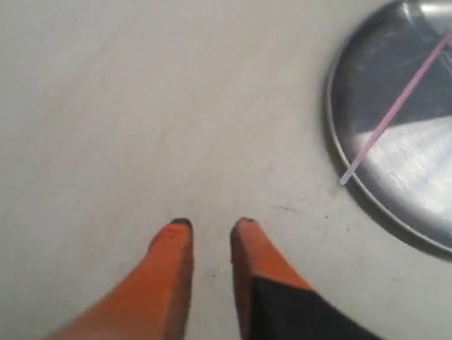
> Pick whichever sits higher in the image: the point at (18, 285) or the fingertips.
the fingertips
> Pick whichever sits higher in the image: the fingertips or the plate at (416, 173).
the plate at (416, 173)
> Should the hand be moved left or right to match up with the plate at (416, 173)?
right
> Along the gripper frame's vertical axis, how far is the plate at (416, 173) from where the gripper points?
0.074 m down
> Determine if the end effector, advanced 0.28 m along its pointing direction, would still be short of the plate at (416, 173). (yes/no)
no
